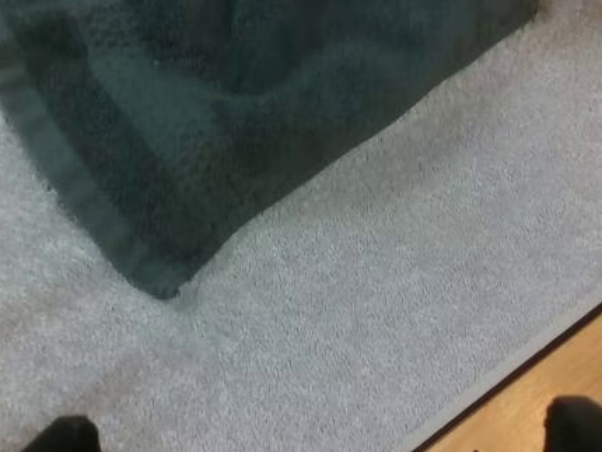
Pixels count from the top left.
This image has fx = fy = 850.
[request] Which of the two, pixel 52,314 or pixel 420,146, is further from the camera?
[reply] Pixel 420,146.
[request] Which of the two, pixel 525,354 or pixel 139,363, is further from the camera?
[reply] Pixel 525,354.
[request] Please report the distance between the lens and pixel 234,83. (Unit: centimetres)
[reply] ~41.0 cm.
[request] What's the range from the camera to pixel 53,170 in centimetres?
[reply] ~37.9 cm.
[request] Is pixel 216,224 less than 20 cm from the camera? Answer yes or no.
[reply] No.
[request] Now find how far pixel 234,83 is from pixel 139,363. (Unit: centimetres)
[reply] ~13.9 cm.
